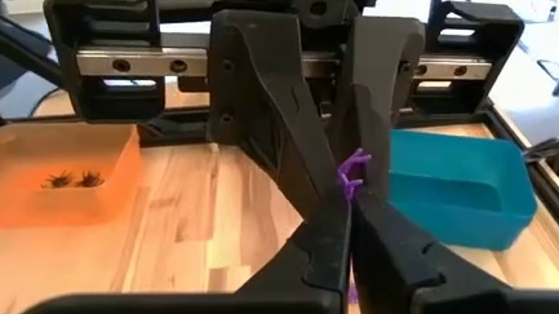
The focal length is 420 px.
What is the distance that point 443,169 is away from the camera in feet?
1.763

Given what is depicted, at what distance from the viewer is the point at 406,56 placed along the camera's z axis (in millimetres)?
157

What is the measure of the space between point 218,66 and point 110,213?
16.18 inches

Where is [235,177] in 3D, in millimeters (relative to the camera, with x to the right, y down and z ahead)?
(-57, 27, 572)

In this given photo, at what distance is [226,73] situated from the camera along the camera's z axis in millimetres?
154

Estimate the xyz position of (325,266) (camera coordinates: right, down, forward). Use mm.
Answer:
(7, 17, 66)

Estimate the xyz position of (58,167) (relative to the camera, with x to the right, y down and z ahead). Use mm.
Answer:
(-297, 13, 592)

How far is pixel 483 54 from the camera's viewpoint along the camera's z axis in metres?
0.186

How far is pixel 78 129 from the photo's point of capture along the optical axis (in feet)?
1.906

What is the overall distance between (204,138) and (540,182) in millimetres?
463

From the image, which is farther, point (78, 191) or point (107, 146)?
point (107, 146)

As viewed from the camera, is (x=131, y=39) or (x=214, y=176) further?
(x=214, y=176)

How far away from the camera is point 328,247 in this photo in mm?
73

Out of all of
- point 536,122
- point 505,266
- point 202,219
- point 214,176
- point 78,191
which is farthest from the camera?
point 536,122

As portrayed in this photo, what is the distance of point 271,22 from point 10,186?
21.69 inches

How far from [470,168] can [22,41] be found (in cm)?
59.1

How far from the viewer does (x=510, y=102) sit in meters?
2.156

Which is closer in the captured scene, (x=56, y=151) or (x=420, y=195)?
(x=420, y=195)

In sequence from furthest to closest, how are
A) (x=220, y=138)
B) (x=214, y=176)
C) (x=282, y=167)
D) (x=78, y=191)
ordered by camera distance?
(x=214, y=176)
(x=78, y=191)
(x=220, y=138)
(x=282, y=167)

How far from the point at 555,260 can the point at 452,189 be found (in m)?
0.139

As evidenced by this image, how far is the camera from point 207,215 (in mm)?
524

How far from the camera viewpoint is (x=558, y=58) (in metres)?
2.435

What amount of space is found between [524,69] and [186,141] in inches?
97.36
